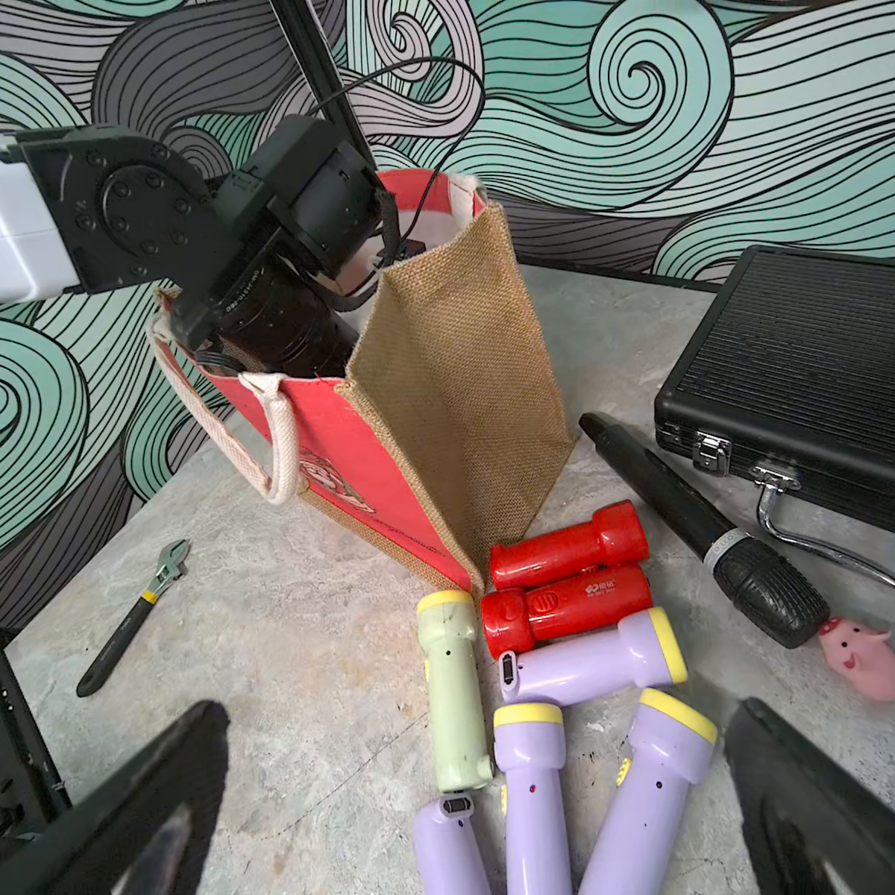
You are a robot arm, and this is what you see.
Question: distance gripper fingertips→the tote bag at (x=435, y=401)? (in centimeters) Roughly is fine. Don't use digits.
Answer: twenty-seven centimetres

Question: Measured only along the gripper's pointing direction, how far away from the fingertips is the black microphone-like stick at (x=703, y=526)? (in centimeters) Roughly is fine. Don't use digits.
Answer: twenty-four centimetres

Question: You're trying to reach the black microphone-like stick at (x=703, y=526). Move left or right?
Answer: right

